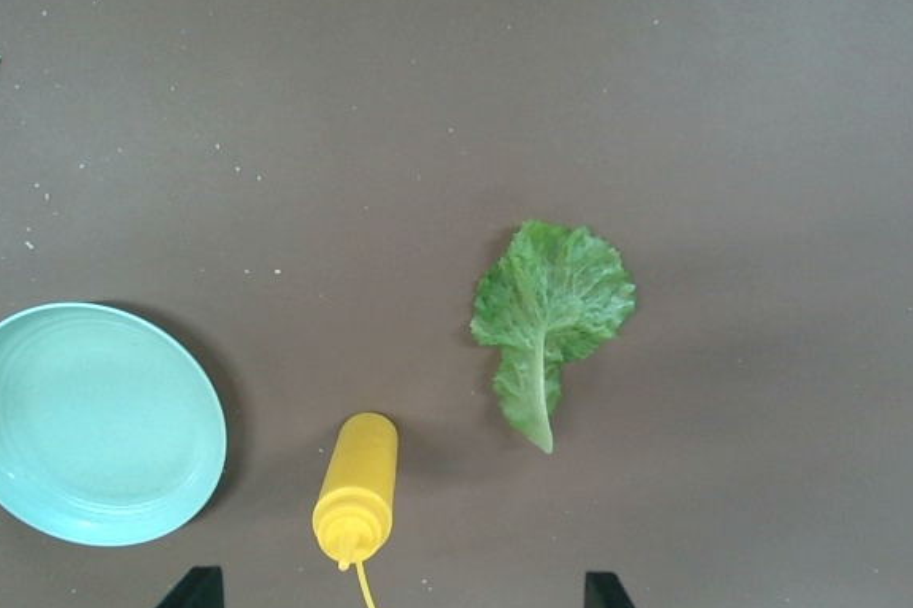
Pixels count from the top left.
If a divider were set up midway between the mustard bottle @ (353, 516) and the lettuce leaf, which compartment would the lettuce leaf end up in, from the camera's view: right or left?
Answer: right
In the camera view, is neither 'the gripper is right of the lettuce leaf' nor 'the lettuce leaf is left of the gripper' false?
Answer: no
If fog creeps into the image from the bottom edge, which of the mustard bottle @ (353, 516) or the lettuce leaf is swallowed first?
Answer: the mustard bottle
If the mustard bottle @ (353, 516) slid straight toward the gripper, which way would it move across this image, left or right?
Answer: right
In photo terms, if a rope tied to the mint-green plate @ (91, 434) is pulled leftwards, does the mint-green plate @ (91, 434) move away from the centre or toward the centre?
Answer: away from the centre
